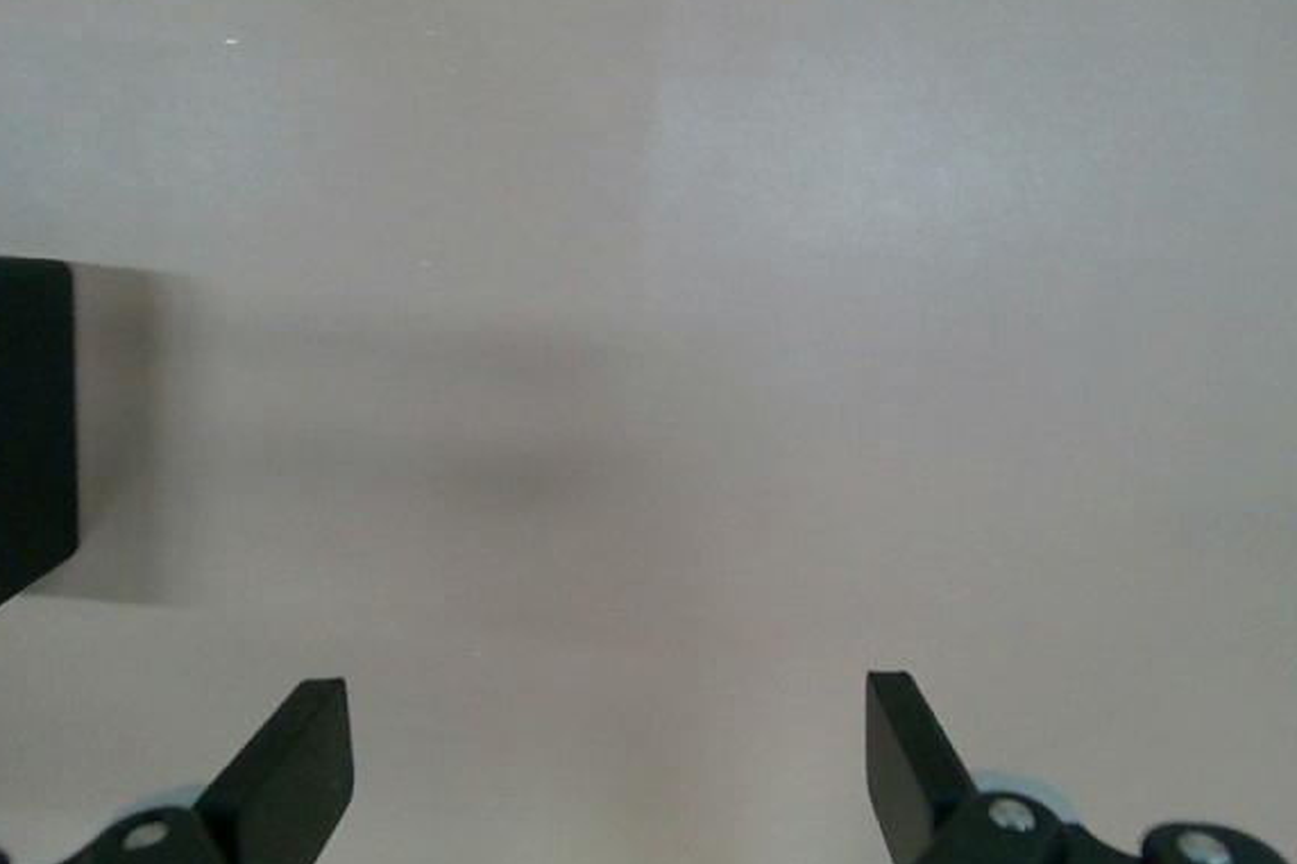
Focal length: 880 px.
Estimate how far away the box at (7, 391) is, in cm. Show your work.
Actual span ≈ 22.3 cm
Edge pixels: (7, 259), (7, 599)
Span in the image = 599 − 259 = 340 px
Depth = focal length × actual span ÷ span in the image = 880 × 22.3 ÷ 340 = 57.7 cm
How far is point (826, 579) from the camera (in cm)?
63.7
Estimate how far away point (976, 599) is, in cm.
63.4
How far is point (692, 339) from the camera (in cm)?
61.5
